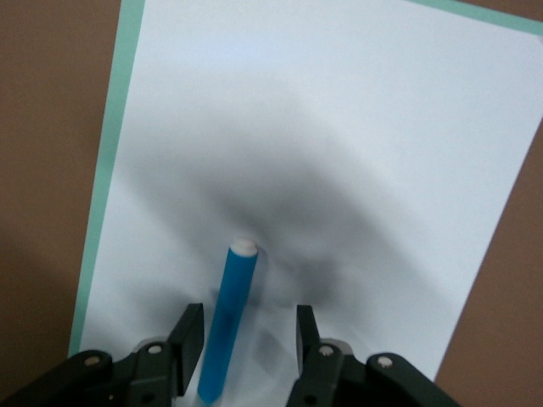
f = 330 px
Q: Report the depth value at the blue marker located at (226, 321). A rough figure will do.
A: About 179 mm.
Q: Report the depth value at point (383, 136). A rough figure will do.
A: About 171 mm.
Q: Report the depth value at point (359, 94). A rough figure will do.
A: About 168 mm.
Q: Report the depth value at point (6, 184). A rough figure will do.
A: About 189 mm.
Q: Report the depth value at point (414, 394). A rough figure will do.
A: About 93 mm.
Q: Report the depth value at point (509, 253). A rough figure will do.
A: About 179 mm.
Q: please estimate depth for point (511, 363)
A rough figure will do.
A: It's roughly 190 mm from the lens.
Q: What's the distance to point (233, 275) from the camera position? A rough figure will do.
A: Roughly 174 mm from the viewpoint.
